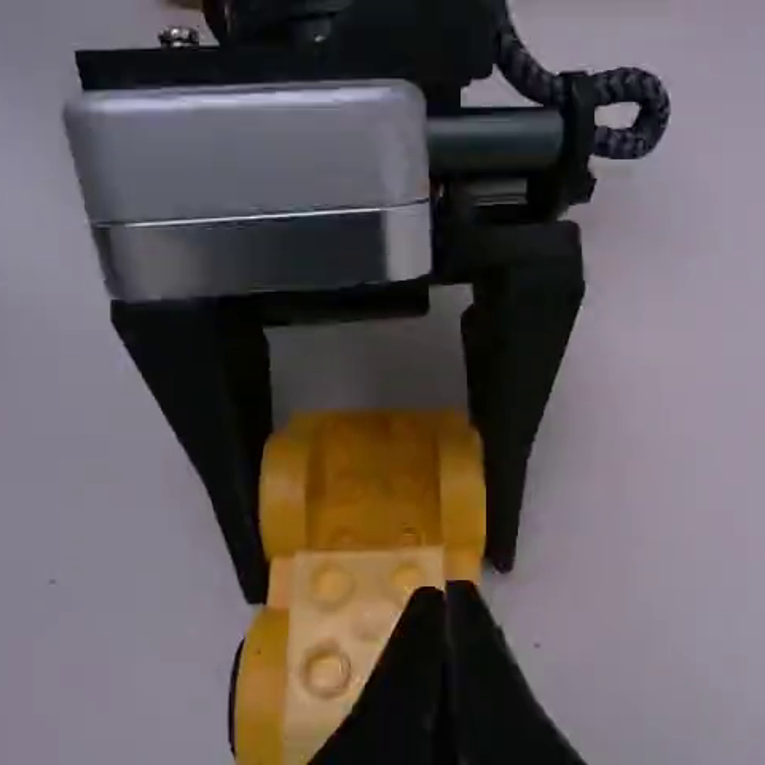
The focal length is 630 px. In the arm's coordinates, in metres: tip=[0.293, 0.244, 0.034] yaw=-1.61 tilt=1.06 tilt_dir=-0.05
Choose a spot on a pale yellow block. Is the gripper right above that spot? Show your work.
Pale yellow block: pixel (332, 639)
Spot straight below the gripper: (445, 699)
Gap right in the picture: about -0.024 m
Gap up in the picture: about 0.007 m
Picture right, in the arm's axes = (cos(yaw), sin(yaw)) = (cos(-1.61), sin(-1.61)) = (-0.039, -0.999)
Picture up, in the arm's axes = (-sin(yaw), cos(yaw)) = (0.999, -0.039)
Move = gap right * picture right + gap up * picture up = -0.024 * (-0.039, -0.999) + 0.007 * (0.999, -0.039) = (0.008, 0.024) m
Target = tip + move = (0.293, 0.244) + (0.008, 0.024) = (0.301, 0.268) m
Distance to move = sqrt(0.008^2 + 0.024^2) = 0.025 m
Lined up (within 0.02 m)? 0.025 >= 0.02, so no
